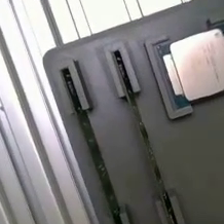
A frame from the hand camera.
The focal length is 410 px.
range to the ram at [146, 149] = 293 millimetres.
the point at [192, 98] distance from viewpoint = 279 millimetres.
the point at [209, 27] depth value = 286 millimetres.
